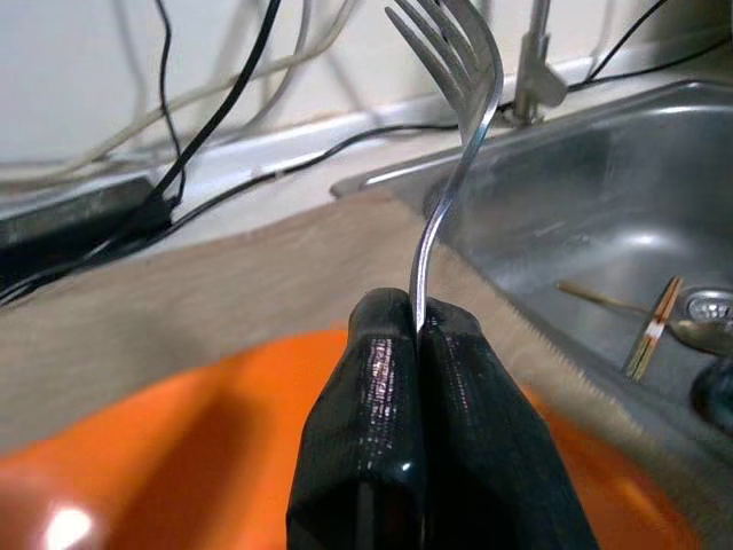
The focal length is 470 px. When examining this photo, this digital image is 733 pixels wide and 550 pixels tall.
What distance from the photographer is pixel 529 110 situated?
51.0cm

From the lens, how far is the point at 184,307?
29.7cm

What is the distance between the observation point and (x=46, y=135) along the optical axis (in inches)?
14.10

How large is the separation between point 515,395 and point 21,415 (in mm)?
263

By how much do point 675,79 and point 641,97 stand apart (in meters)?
0.100

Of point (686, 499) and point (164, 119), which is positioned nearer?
point (686, 499)

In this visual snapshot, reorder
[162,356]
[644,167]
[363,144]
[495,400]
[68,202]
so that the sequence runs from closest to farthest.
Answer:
[495,400] < [162,356] < [68,202] < [363,144] < [644,167]

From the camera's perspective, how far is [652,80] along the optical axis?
2.033ft

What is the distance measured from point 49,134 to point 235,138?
0.484ft

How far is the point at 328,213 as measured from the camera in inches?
14.66

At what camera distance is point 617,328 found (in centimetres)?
52.0

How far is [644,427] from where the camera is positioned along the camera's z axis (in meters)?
0.202

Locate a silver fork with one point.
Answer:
(469,105)

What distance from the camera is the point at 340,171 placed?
0.453 metres

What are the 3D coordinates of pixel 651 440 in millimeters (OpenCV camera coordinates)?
(119, 70, 196)

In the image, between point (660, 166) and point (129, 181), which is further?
point (660, 166)

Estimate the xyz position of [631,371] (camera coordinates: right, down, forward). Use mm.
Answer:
(262, 97, 463)

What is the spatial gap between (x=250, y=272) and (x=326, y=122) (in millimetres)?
223
